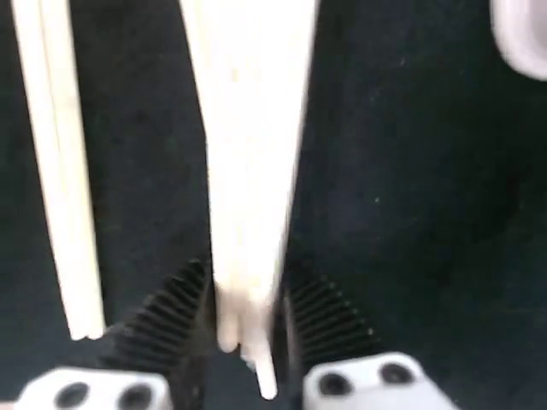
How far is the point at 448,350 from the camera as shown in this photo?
0.139 meters

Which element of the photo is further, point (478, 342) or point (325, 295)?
point (478, 342)

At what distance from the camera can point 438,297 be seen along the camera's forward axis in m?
0.128

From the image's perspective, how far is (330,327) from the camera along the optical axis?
9.1 cm

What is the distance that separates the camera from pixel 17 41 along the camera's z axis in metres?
0.093

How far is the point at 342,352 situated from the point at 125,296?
7.3 cm

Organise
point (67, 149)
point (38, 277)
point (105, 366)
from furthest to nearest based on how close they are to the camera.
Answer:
point (38, 277)
point (67, 149)
point (105, 366)

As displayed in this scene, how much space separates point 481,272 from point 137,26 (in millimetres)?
122

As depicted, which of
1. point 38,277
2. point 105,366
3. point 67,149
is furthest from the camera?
point 38,277

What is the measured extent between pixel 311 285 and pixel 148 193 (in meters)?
0.052

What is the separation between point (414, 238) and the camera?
11.9 centimetres

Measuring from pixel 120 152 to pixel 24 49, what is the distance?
0.031 m

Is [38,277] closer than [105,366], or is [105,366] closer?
[105,366]

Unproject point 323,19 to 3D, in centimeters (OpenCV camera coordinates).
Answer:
(1.3, -4.3, 9.3)

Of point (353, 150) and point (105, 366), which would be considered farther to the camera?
point (353, 150)

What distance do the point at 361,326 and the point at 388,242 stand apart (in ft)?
0.120

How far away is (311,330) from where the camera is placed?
0.298 feet

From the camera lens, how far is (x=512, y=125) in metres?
0.105

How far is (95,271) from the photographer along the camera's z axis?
11.7cm

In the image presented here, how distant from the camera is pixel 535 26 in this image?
9.1cm

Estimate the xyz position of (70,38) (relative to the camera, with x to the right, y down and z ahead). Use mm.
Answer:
(-47, -37, 92)

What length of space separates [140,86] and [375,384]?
8.6 cm

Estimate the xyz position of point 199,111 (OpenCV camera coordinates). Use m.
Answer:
(-0.018, -0.023, 0.101)
